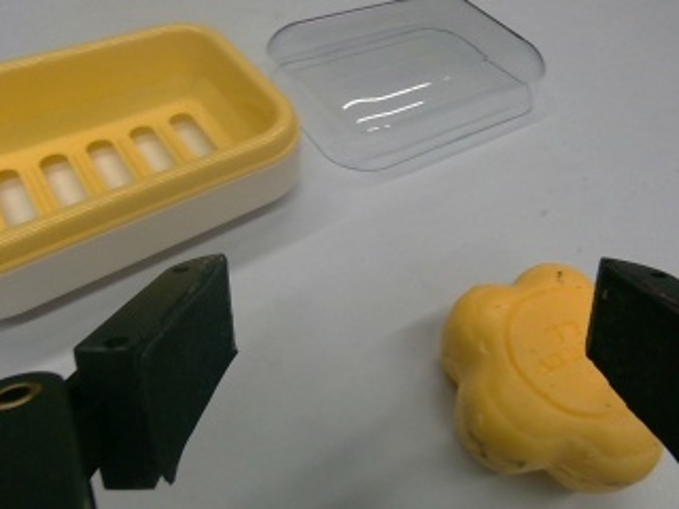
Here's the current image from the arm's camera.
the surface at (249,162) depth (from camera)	15.9 centimeters.
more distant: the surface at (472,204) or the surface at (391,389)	The surface at (472,204).
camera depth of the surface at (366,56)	26.2 centimeters.
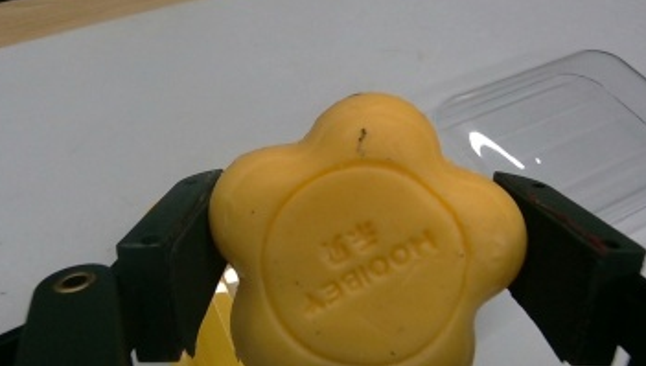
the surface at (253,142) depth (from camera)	22.3 centimeters.
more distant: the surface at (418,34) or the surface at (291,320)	The surface at (418,34).
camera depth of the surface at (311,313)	7.0 centimeters.
